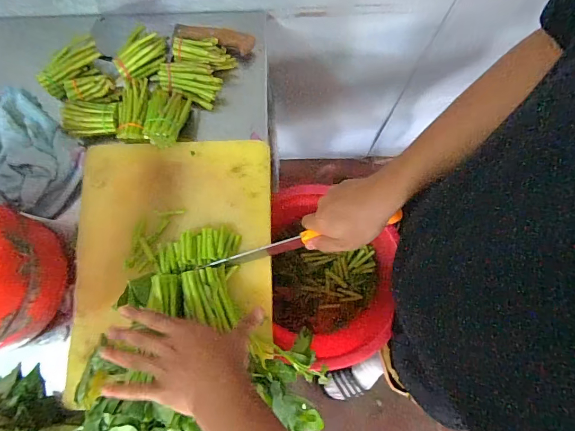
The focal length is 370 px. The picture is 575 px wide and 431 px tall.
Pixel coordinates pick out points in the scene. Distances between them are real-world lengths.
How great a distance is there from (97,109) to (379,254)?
56.3 centimetres

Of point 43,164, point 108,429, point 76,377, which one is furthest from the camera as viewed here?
point 43,164

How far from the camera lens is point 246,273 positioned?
22.25 inches

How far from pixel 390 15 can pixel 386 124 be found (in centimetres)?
47.9

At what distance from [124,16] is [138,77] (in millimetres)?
156

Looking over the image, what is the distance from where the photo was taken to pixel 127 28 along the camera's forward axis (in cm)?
70.9

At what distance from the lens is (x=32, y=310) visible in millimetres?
497

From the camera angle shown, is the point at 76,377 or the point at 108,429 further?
the point at 76,377

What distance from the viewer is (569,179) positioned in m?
0.361

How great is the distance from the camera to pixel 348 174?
1.487 m

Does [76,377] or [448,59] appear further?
[448,59]

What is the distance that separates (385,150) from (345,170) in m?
0.174

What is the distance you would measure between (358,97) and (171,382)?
2.831 feet

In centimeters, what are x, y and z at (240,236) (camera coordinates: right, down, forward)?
(-7.3, 3.3, 57.8)

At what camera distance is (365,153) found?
4.592 ft

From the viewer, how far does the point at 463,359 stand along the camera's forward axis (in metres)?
0.390

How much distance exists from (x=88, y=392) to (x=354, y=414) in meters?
1.039

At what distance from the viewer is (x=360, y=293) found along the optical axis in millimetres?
752

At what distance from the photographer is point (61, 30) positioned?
70.2cm

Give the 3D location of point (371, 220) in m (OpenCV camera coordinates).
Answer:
(0.103, 0.006, 0.452)

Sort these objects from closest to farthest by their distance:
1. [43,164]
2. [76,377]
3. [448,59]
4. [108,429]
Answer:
[108,429] → [76,377] → [43,164] → [448,59]

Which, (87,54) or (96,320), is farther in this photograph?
(87,54)

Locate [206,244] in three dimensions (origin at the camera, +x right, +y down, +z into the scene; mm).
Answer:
(-119, 43, 547)
